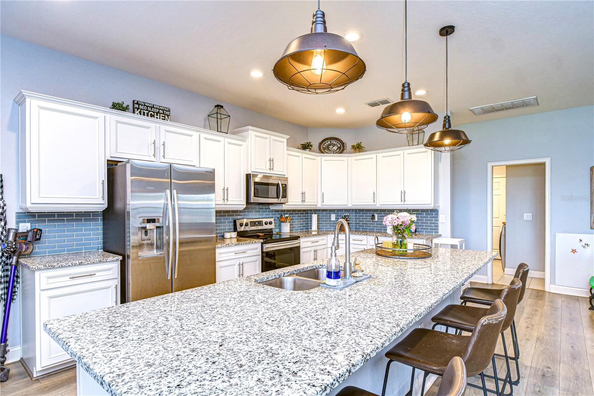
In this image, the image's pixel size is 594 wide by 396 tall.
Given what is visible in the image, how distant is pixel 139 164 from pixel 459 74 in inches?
132

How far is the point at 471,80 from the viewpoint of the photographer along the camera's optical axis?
366 cm

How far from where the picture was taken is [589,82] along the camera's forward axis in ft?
12.3

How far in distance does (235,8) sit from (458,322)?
2613mm

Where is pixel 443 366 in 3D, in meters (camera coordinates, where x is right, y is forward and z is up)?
(0.64, 1.44, -0.74)

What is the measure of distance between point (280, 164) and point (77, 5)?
2.90 metres

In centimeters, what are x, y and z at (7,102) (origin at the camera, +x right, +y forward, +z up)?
(-244, 275, 80)

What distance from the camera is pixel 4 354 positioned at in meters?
2.59

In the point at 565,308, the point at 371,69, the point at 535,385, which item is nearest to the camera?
the point at 535,385

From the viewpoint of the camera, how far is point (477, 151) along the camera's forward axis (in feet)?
18.2

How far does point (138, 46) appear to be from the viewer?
2904 mm

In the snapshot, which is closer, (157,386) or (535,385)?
(157,386)

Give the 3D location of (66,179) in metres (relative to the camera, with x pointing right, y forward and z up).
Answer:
(-1.95, 2.76, 0.16)

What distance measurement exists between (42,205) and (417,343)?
293cm

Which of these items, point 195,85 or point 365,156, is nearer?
point 195,85

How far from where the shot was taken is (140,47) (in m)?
2.92

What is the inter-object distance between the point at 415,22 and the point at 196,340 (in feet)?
8.77

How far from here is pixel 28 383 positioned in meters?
2.44

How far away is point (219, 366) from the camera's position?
92 centimetres

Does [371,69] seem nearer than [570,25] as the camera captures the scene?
No

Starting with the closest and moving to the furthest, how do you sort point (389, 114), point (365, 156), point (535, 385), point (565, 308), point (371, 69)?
point (389, 114)
point (535, 385)
point (371, 69)
point (565, 308)
point (365, 156)

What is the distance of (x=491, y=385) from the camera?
8.10 feet

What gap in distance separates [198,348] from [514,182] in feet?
22.4
